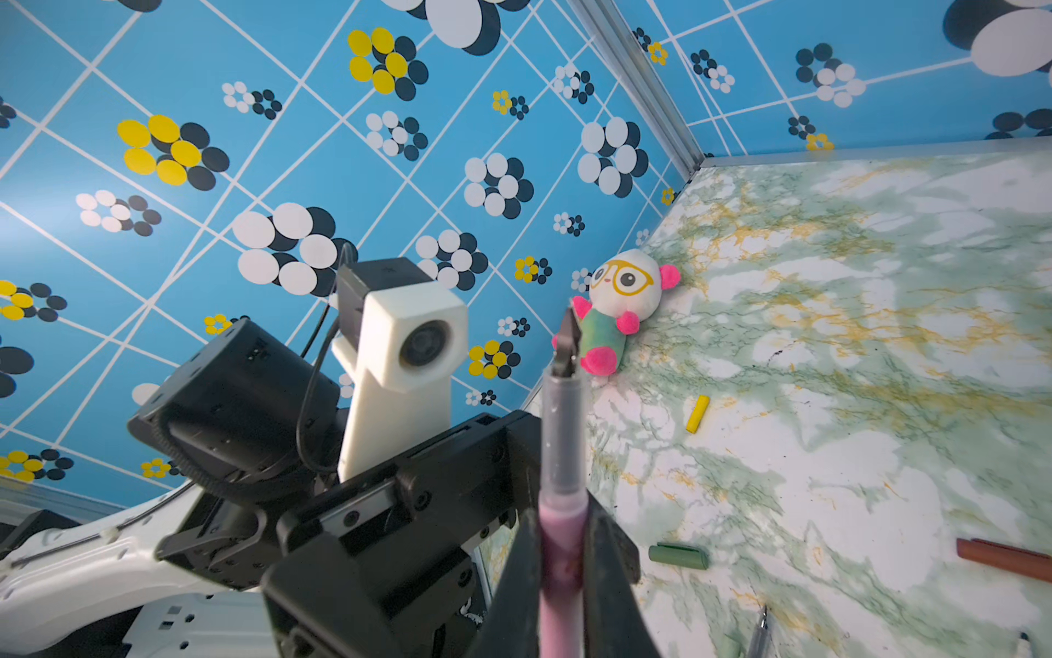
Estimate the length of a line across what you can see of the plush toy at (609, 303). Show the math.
True span ≈ 8.9 cm
Endpoints: (590, 289), (639, 325)
Span in pixels = √((639 - 590)² + (325 - 289)²) = 61 px
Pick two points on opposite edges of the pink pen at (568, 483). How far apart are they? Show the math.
True span ≈ 1.0 cm
Endpoints: (540, 483), (584, 483)
Span in pixels = 584 - 540 = 44 px
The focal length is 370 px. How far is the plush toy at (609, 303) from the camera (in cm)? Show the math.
Depth = focal length × true span / span in pixels = 370 × 8.9 / 61 = 54.0 cm
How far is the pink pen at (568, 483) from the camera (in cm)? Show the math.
Depth = focal length × true span / span in pixels = 370 × 1.0 / 44 = 8.4 cm
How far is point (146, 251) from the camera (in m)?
0.460
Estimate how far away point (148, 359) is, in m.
0.495
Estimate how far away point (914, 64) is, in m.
0.370
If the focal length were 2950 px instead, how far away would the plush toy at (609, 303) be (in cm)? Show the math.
Depth = focal length × true span / span in pixels = 2950 × 8.9 / 61 = 430.4 cm
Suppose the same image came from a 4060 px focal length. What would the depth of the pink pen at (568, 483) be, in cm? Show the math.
Depth = focal length × true span / span in pixels = 4060 × 1.0 / 44 = 92.3 cm
